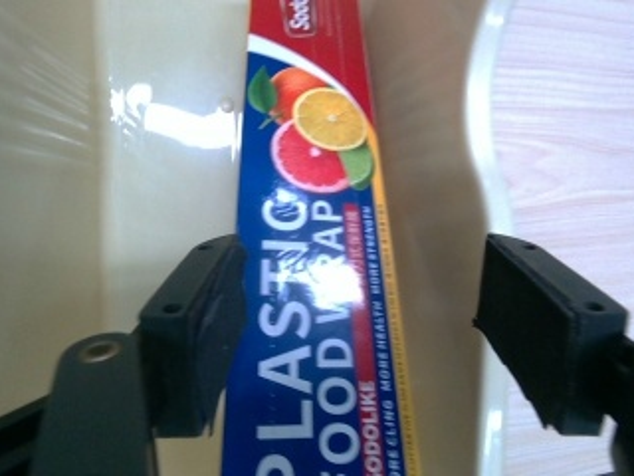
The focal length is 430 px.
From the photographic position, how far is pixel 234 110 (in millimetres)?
257

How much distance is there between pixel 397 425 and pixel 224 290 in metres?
0.073

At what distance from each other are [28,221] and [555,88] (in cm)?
32.7

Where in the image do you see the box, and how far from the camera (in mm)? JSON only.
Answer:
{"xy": [317, 260], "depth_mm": 132}

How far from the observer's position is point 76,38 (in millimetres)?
212

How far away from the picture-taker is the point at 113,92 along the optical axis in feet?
0.785

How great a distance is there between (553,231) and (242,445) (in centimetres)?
28.4

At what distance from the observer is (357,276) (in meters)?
0.136

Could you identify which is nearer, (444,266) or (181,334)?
(181,334)

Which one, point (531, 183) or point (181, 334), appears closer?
point (181, 334)

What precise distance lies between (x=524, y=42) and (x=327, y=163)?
0.222 m

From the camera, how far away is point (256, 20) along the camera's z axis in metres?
0.177

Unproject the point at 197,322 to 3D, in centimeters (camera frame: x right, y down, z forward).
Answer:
(-2.0, 1.4, 7.4)

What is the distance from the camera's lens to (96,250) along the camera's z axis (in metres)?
0.235

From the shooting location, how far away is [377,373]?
0.432ft

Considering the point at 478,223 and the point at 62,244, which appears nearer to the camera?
the point at 478,223

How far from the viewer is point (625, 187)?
12.74 inches

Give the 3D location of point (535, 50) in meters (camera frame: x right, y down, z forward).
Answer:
(0.152, -0.130, 0.295)
